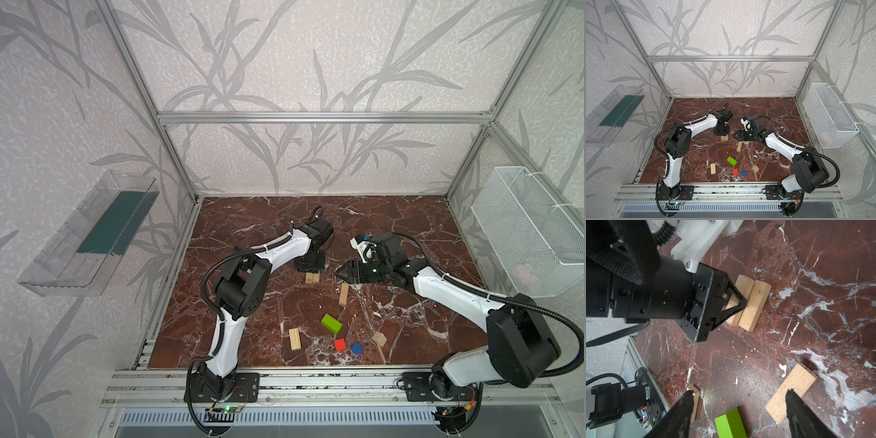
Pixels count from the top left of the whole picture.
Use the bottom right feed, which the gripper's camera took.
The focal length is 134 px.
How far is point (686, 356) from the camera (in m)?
0.331
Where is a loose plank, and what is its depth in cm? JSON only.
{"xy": [795, 379], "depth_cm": 16.4}
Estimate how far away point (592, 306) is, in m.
0.086
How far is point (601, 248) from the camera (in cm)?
7.1
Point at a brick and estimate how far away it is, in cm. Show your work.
Position in the image: (729, 422)
Edge pixels: (717, 430), (742, 422)
Apparent span = √((742 - 717)² + (430 - 422)²) = 26 px
True span ≈ 4.0 cm
Depth = focal length × true span / apparent span = 134 × 4.0 / 26 = 20.6 cm
